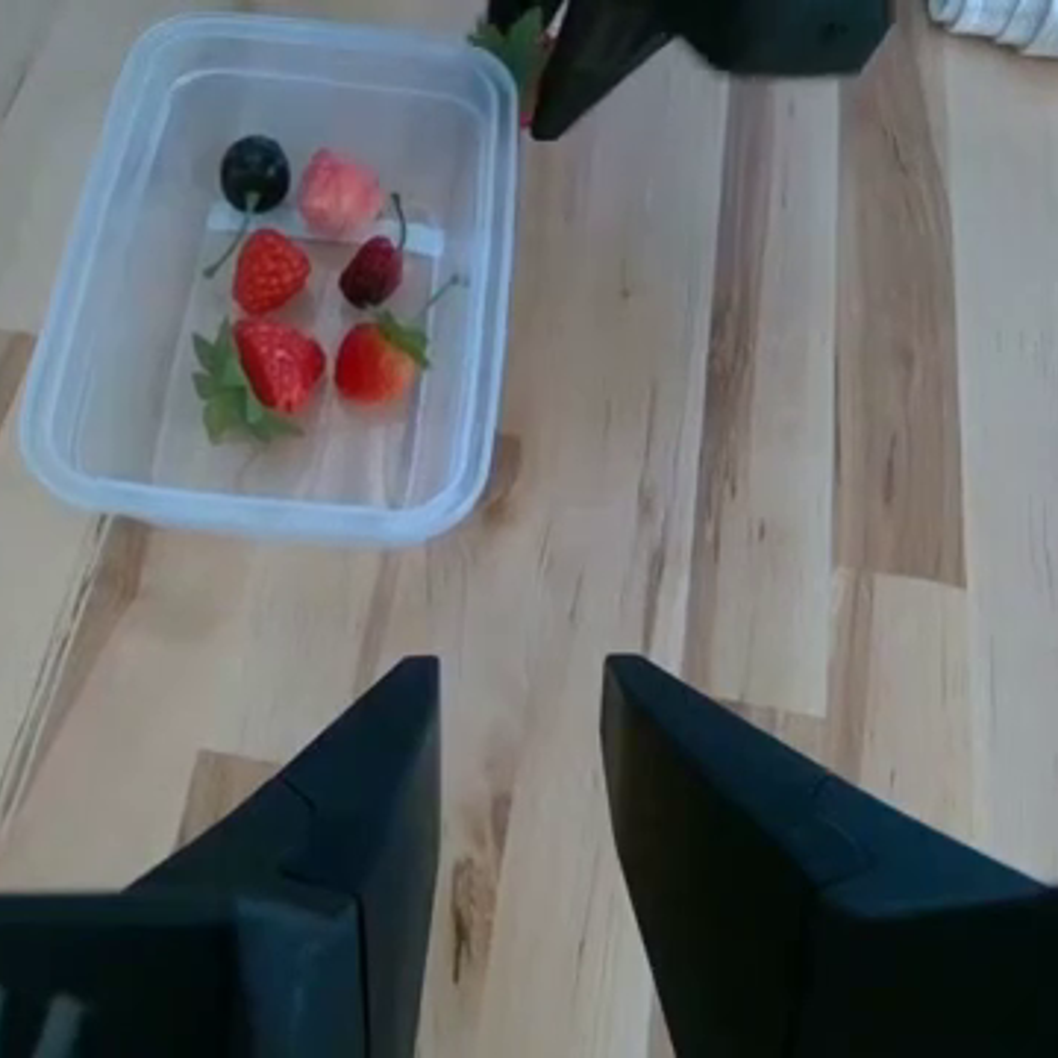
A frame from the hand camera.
**Question:** If the dark round berry were slid sideways to the nearer side edge of the photo, which edge would it reach, right or left?
A) right
B) left
**Answer:** B

**Question:** Working up from the photo's lower edge, would the dark round berry be met sooner than the strawberry at column 260, row 362?
A) no
B) yes
**Answer:** A

**Question:** Pushing it toward the image centre, which direction does the strawberry at column 260, row 362 go: right or left?
A) left
B) right
**Answer:** B

**Question:** In an unaltered print of this photo, which half, left or right, should you tell a friend to check for the dark round berry?
A) right
B) left
**Answer:** B

**Question:** Using screen coordinates where y increases downward, is the dy needed to move a cursor from the strawberry at column 260, row 362 to the dark round berry negative or positive?
A) negative
B) positive
**Answer:** A

